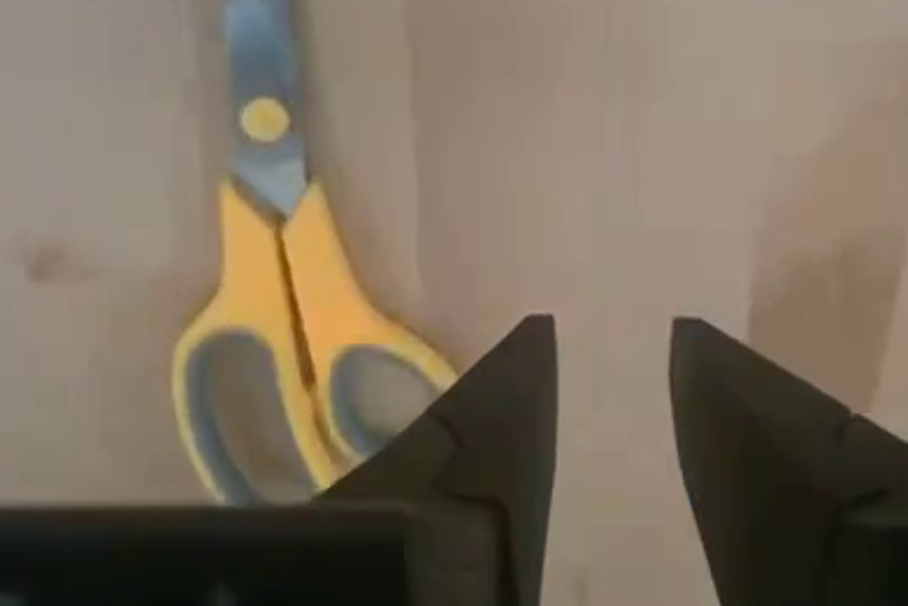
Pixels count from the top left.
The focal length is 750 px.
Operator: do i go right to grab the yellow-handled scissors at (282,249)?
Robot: no
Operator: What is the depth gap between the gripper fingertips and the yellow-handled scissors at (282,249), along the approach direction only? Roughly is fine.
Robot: about 0.08 metres
